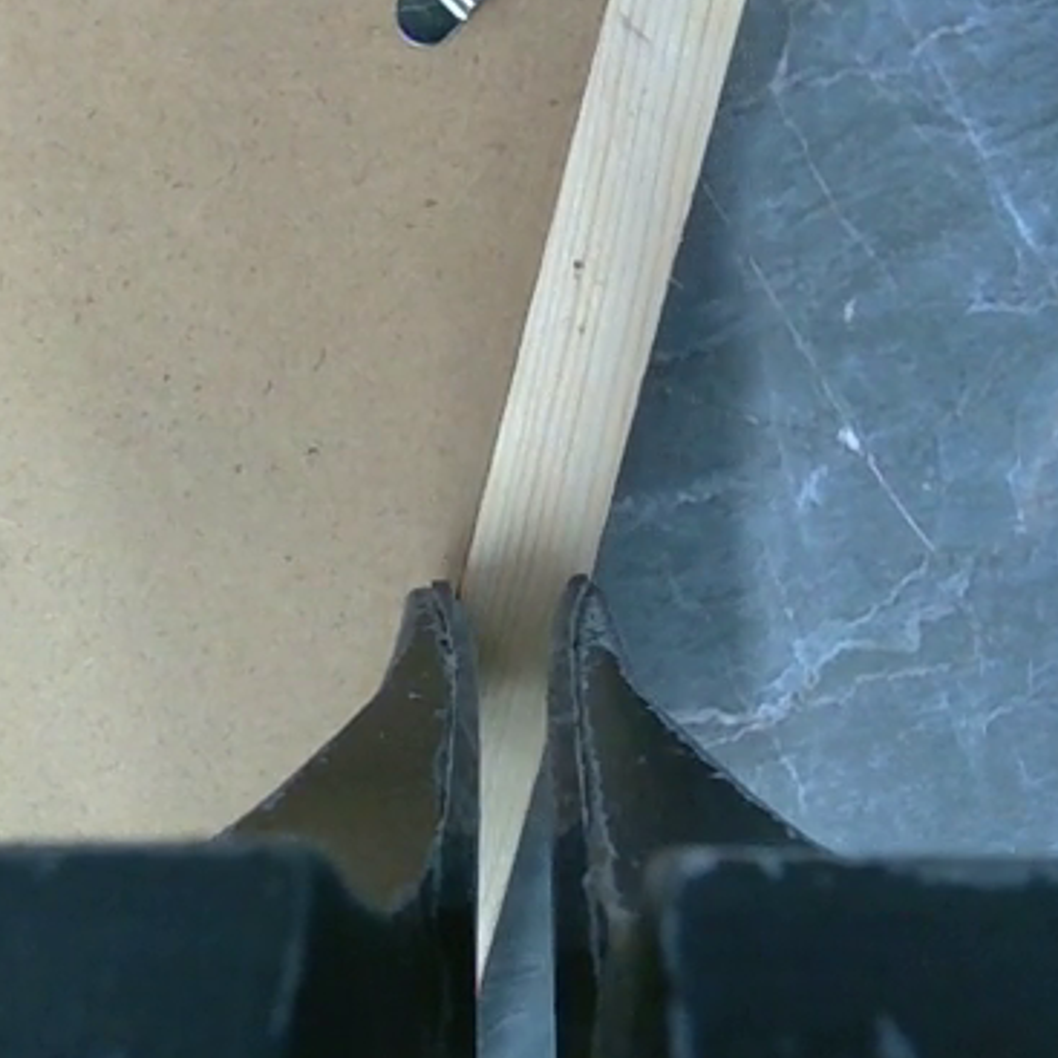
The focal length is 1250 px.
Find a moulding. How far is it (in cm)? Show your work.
Location: (661, 159)
Edge pixels: (519, 346), (641, 379)
Span in pixels = √((641 − 519)² + (379 − 346)²) = 126 px
True span ≈ 1.5 cm
Depth = focal length × true span ÷ span in pixels = 1250 × 1.5 ÷ 126 = 14.9 cm
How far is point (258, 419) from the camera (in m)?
0.165
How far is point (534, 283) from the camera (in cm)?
16.1
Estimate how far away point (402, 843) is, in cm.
7.6
